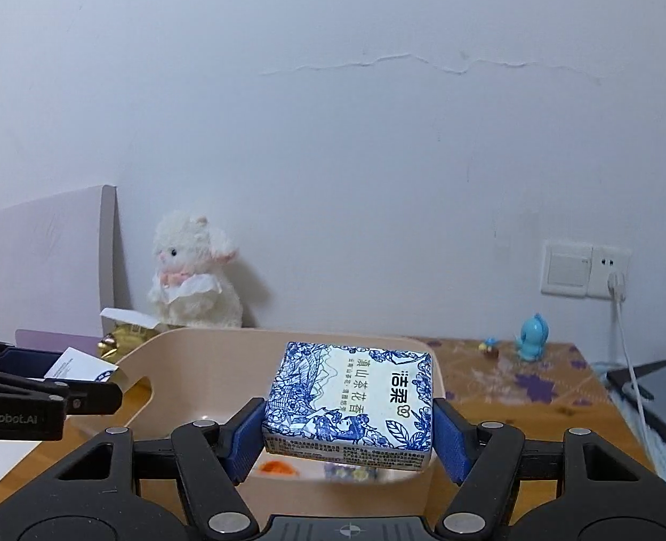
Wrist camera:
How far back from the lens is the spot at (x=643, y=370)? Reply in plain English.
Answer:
Roughly 53.4 cm from the viewpoint.
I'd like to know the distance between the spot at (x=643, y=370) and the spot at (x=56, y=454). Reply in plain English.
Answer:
roughly 91.4 cm
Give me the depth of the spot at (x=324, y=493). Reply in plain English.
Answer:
I'd say 20.3 cm.
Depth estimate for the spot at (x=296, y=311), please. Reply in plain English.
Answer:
70.0 cm or so.
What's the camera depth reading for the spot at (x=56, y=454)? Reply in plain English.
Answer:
It's about 36.0 cm away.
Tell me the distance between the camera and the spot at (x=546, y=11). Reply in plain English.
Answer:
Somewhere near 48.1 cm.
